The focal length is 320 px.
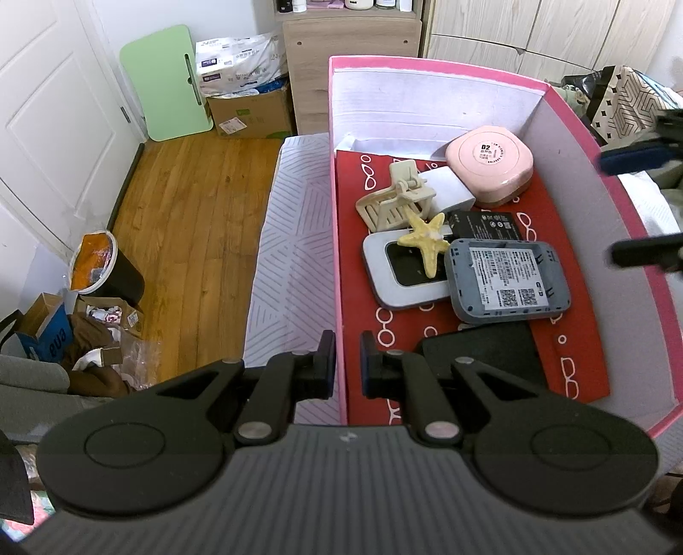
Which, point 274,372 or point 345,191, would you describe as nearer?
point 274,372

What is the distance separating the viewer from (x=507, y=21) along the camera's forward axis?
27.83 inches

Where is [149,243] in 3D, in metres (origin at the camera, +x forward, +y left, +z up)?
(1.062, 0.751, 0.086)

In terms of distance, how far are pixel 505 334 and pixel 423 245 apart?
82 millimetres

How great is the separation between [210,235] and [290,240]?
3.104 ft

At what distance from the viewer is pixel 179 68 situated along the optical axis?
1044 millimetres

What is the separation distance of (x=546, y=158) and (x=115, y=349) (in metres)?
1.07

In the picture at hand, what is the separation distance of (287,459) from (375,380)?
0.06 meters

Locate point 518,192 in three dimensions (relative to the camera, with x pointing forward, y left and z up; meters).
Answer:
(0.244, -0.149, 0.063)

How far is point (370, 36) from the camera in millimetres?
821

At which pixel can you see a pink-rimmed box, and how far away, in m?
[572, 128], 0.197 m

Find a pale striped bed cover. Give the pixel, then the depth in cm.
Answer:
(295, 240), 23.6 cm

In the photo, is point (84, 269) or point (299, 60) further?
point (299, 60)

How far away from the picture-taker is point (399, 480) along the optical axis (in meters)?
0.04

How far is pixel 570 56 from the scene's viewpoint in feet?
2.55

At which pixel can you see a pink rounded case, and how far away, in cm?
(491, 164), 24.1 cm

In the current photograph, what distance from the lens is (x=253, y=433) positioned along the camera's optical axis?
5.6 centimetres

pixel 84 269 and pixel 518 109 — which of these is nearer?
pixel 518 109

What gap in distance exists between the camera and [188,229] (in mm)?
1086

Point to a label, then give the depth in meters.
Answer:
(508, 280), 0.200 meters

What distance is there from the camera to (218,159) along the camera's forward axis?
1244mm
